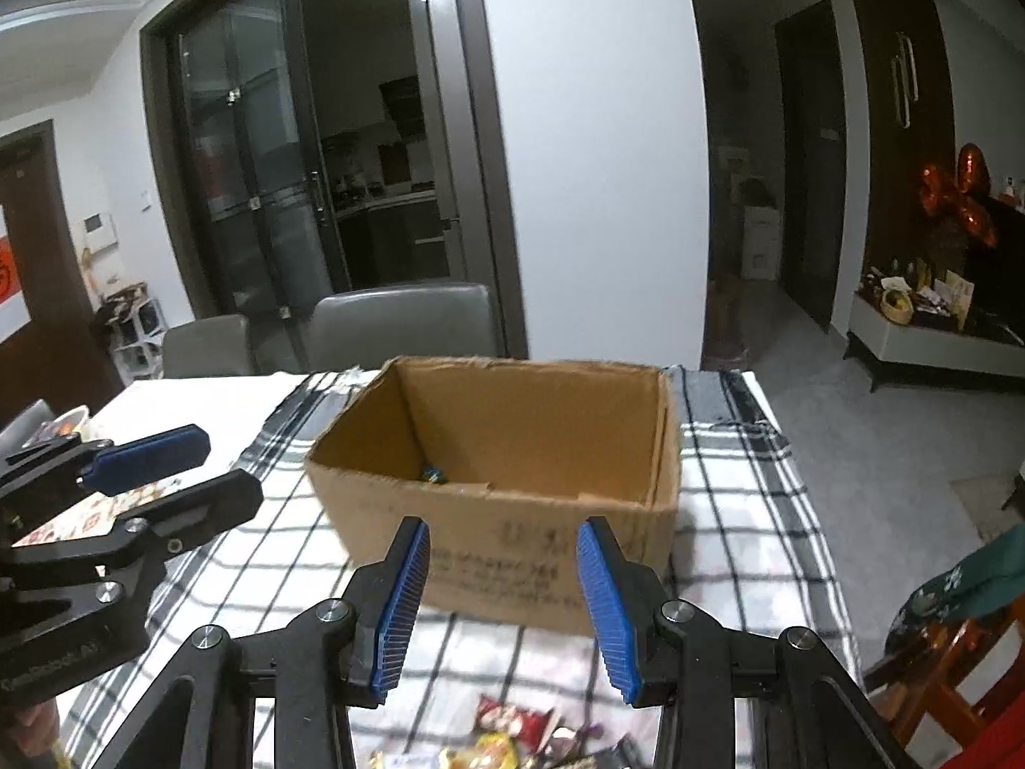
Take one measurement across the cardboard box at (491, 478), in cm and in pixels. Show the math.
Actual size ≈ 20.3 cm
Edges: (484, 618), (498, 360)
Size in pixels = √((498 - 484)² + (618 - 360)²) = 258 px
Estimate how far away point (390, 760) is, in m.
0.22
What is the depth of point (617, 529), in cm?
21.3
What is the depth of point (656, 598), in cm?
8.3
